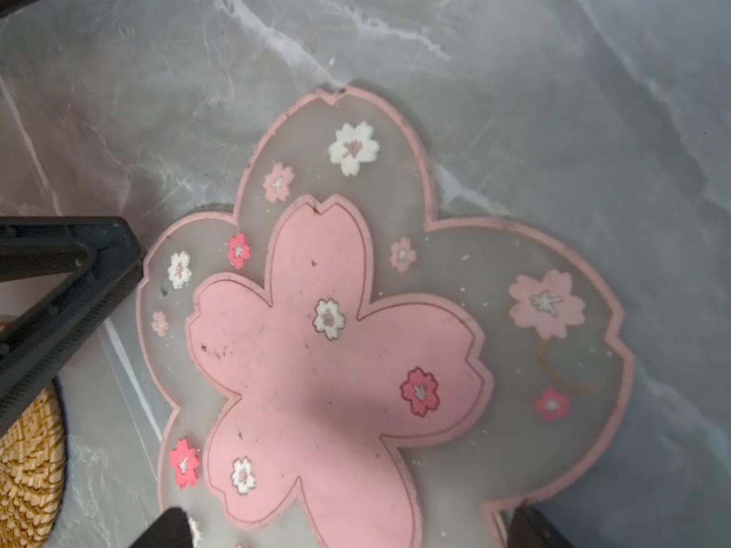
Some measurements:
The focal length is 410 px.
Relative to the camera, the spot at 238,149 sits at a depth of 5.5in.
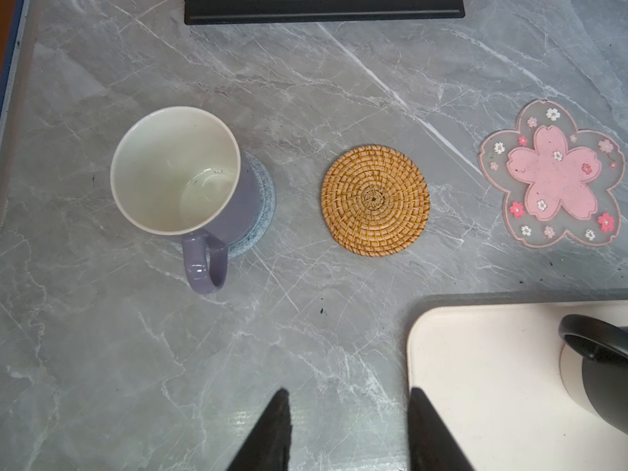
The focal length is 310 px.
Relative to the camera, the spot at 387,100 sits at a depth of 12.8in.
